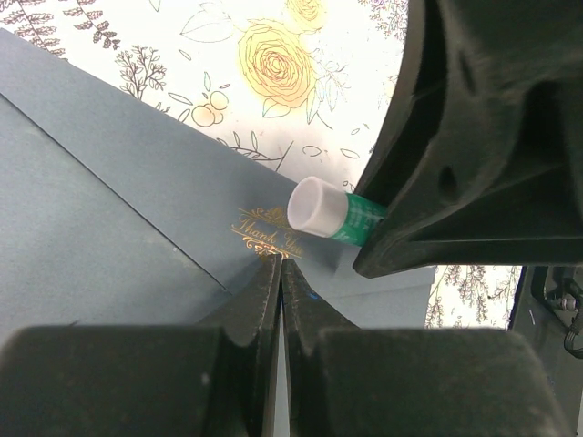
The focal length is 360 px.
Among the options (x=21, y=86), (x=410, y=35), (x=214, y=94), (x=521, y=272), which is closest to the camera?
(x=410, y=35)

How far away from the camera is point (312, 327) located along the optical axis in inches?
3.03

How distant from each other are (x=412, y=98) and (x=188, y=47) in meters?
0.095

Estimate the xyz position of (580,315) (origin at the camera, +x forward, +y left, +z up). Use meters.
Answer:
(0.294, -0.247, -0.078)

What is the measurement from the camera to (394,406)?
29mm

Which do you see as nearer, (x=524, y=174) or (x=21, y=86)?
(x=524, y=174)

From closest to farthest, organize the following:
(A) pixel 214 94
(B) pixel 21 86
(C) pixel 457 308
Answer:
(B) pixel 21 86 → (A) pixel 214 94 → (C) pixel 457 308

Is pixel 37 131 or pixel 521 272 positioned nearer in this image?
pixel 37 131

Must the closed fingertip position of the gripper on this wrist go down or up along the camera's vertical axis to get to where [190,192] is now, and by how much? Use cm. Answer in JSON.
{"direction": "up", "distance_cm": 2.9}

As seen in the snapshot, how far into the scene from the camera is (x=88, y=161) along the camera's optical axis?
12.0 centimetres

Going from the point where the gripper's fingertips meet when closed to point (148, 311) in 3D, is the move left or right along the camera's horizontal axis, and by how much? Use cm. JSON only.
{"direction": "left", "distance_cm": 4.6}

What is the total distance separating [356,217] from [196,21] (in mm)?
104

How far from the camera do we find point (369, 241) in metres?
0.132

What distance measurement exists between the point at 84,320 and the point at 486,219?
12.9 centimetres

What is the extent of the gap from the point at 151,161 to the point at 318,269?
0.084m

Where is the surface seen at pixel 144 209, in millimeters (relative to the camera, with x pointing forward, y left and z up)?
(127, 50, 4)

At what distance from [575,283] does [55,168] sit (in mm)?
366

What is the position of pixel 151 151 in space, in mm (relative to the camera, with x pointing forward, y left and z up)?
(132, 49, 26)

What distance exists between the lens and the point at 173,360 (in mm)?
31

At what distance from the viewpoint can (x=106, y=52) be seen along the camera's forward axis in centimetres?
12.7

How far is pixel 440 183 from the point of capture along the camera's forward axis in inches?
3.32

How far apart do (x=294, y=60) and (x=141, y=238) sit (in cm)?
11.1

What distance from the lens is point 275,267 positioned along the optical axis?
128mm

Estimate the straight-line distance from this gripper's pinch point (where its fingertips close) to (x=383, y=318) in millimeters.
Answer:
71

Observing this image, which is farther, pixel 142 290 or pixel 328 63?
pixel 328 63

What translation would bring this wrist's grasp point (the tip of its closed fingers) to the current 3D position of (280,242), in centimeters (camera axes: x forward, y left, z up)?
(0.6, 0.0, 0.9)

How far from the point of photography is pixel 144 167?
0.129 meters
